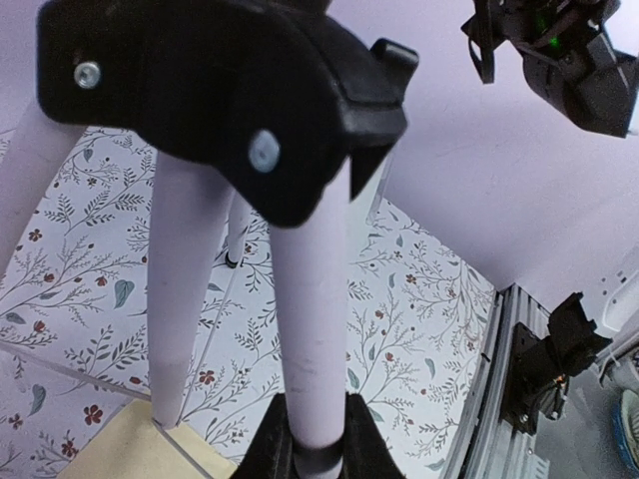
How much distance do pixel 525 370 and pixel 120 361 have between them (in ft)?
1.62

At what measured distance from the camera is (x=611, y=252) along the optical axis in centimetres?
46.5

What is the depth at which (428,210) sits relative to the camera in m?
0.63

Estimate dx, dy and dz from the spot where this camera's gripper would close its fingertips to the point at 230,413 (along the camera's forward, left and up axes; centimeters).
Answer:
(15.8, 7.3, -9.7)

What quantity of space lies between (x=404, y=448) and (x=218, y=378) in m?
0.19

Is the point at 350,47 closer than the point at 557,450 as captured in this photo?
Yes

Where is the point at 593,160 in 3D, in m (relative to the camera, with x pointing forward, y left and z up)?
(0.427, -0.459, 0.125)

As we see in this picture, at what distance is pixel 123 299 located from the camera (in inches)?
11.05

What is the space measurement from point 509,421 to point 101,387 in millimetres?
454

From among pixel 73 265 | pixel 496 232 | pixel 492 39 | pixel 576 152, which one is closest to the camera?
pixel 492 39

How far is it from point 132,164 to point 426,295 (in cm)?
44.5

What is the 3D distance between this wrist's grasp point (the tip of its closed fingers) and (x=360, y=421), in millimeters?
23

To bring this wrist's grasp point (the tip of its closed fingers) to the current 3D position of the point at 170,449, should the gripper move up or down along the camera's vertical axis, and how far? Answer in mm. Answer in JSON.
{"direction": "down", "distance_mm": 113}

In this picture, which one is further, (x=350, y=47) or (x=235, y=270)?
(x=235, y=270)

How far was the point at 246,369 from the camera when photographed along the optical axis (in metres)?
0.29

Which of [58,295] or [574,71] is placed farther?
[58,295]

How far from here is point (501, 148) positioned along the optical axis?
509 mm

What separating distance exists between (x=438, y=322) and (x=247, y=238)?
27.3 cm

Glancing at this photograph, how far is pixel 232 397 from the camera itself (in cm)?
26.2

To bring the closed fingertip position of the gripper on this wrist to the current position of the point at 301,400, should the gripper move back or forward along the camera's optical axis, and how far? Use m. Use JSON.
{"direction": "back", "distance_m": 0.028}

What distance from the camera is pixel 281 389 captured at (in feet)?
0.94

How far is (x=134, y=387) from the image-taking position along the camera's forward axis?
231mm

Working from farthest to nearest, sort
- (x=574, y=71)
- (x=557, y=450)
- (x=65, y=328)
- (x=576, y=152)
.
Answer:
(x=576, y=152), (x=557, y=450), (x=65, y=328), (x=574, y=71)

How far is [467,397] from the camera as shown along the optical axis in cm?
35.4

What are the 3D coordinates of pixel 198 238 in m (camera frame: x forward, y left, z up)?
(0.077, 0.028, -0.001)

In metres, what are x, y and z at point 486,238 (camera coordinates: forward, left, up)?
(0.593, -0.323, -0.005)

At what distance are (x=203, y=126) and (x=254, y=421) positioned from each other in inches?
10.71
